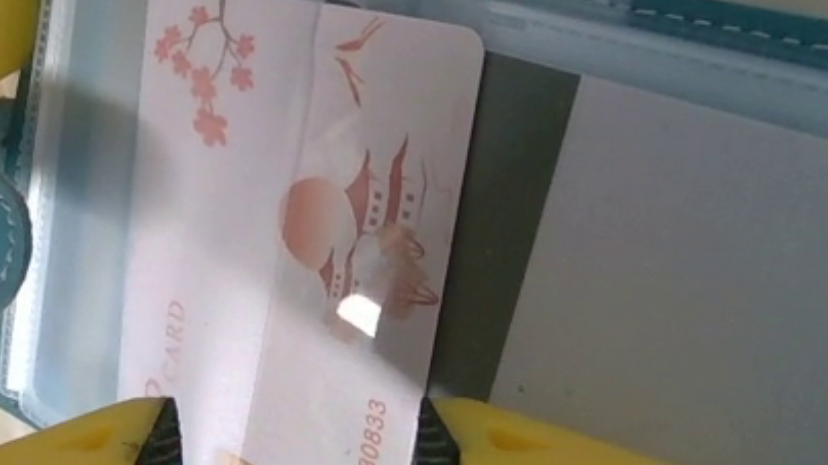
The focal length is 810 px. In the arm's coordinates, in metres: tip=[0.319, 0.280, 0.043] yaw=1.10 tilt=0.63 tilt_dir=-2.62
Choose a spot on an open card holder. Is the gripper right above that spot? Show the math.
Open card holder: pixel (788, 25)
Going straight down, the gripper lands at: (388, 365)
Offset right in the picture ≈ 0.047 m
Offset up in the picture ≈ 0.047 m
Picture right, in the arm's axes = (cos(yaw), sin(yaw)) = (cos(1.10), sin(1.10)) = (0.454, 0.891)
Picture up, in the arm's axes = (-sin(yaw), cos(yaw)) = (-0.891, 0.454)
Move = offset right × picture right + offset up × picture up = 0.047 × (0.454, 0.891) + 0.047 × (-0.891, 0.454) = (-0.021, 0.063) m
New position = tip + move = (0.319, 0.280) + (-0.021, 0.063) = (0.298, 0.343) m
Length of the move = √((-0.021)² + 0.063²) = 0.066 m
Lined up (within 0.02 m)? 0.066 ≥ 0.02, so no
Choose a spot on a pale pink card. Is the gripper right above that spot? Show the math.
Pale pink card: pixel (296, 250)
Going straight down, the gripper lands at: (388, 365)
Offset right in the picture ≈ -0.015 m
Offset up in the picture ≈ 0.014 m
Picture right, in the arm's axes = (cos(yaw), sin(yaw)) = (cos(1.10), sin(1.10)) = (0.454, 0.891)
Picture up, in the arm's axes = (-sin(yaw), cos(yaw)) = (-0.891, 0.454)
Move = offset right × picture right + offset up × picture up = -0.015 × (0.454, 0.891) + 0.014 × (-0.891, 0.454) = (-0.019, -0.007) m
New position = tip + move = (0.319, 0.280) + (-0.019, -0.007) = (0.300, 0.273) m
Length of the move = √((-0.019)² + (-0.007)²) = 0.02025 m
Lined up (within 0.02 m)? 0.02025 ≥ 0.02, so no
